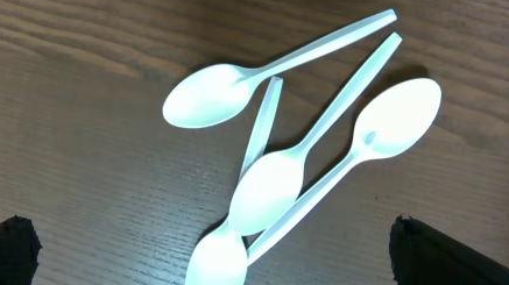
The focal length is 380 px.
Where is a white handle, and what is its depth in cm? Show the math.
Location: (360, 29)
Opposite edges: (254, 75), (395, 15)
Size in the image = sqrt((395 - 254)^2 + (75 - 15)^2) = 153 px
Real size: about 10.4 cm
Depth = focal length * real size / size in the image = 380 * 10.4 / 153 = 25.8 cm
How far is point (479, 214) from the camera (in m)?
0.243
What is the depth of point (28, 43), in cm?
27.1
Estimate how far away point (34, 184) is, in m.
0.266
